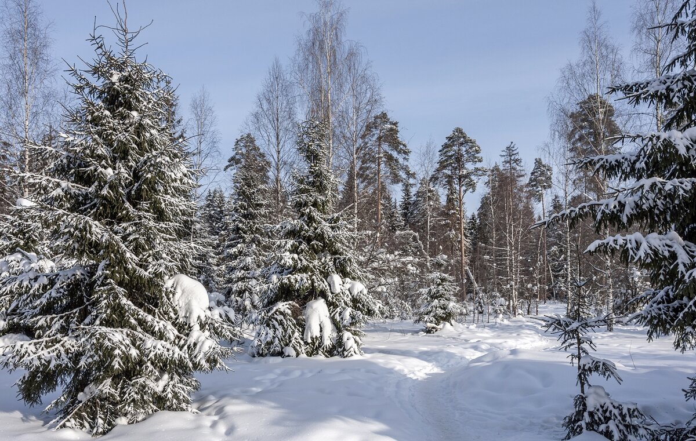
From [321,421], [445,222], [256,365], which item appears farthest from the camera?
[445,222]

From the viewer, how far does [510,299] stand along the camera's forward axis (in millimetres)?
28172

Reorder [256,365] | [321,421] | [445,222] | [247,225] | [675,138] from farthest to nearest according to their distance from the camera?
[445,222] > [247,225] > [256,365] > [321,421] > [675,138]

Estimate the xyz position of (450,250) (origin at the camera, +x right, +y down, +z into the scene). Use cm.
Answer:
(902, 259, 3272)

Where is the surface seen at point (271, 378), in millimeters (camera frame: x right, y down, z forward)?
(-1858, 3844, 9102)

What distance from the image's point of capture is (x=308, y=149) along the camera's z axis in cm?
1227

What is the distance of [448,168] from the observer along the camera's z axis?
80.0ft

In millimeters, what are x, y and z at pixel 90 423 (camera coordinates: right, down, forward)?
(-3994, 3161, 5801)

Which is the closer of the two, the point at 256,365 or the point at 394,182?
the point at 256,365

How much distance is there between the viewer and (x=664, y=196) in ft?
14.6

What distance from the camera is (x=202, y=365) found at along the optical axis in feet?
20.4

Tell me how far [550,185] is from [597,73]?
15702 mm

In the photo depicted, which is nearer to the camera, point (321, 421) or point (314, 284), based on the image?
point (321, 421)

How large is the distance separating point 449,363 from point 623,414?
6.30 m

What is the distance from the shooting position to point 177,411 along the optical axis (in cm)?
638

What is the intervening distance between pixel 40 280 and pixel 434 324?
595 inches

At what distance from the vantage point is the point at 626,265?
179 inches

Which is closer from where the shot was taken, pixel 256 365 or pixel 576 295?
pixel 576 295

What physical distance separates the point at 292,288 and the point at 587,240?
27473 mm

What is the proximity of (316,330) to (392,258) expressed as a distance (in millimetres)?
9018

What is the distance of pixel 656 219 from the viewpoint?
4.87m

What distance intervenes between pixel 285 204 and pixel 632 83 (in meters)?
12.3

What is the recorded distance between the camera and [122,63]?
6863 millimetres
